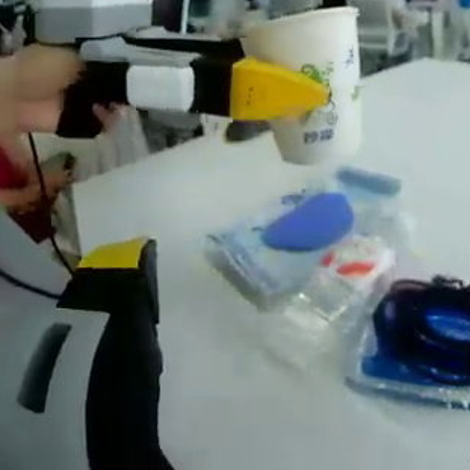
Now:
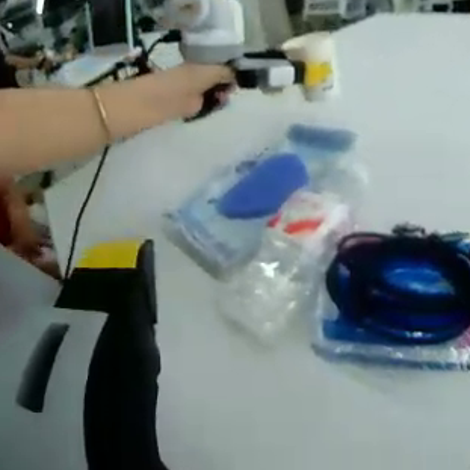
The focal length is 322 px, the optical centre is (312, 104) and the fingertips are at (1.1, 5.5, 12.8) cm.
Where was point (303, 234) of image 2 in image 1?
[355, 276]
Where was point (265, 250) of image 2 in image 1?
[313, 286]
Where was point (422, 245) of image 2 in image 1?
[461, 296]
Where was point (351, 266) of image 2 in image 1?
[396, 310]
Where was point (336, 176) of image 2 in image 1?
[382, 221]
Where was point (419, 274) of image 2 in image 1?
[454, 322]
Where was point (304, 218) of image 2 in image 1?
[357, 261]
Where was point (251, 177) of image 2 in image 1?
[297, 211]
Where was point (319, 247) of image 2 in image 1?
[368, 289]
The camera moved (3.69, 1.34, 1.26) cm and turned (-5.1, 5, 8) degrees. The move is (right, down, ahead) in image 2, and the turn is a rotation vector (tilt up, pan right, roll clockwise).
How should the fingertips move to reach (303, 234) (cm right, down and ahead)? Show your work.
In image 1: (355, 276)
Lens distortion: too large to triangulate
Depth by eye ≈ 21.6 cm
Right of the camera ≈ -0.6 cm
Down from the camera ≈ 9.3 cm
Offset = (right, down, depth) − fingertips = (-0.6, 9.3, 21.6) − (1.1, 5.5, 12.8) = (-1.7, 3.8, 8.8) cm
Would the fingertips close on that exact spot? no
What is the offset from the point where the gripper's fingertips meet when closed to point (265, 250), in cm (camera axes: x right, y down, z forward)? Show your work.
In image 1: (313, 286)
Lens distortion: too large to triangulate
Depth by eye ≈ 21.6 cm
Right of the camera ≈ -3.4 cm
Down from the camera ≈ 10.6 cm
Offset = (right, down, depth) − fingertips = (-3.4, 10.6, 21.6) − (1.1, 5.5, 12.8) = (-4.5, 5.1, 8.8) cm
Would the fingertips close on that exact spot? no
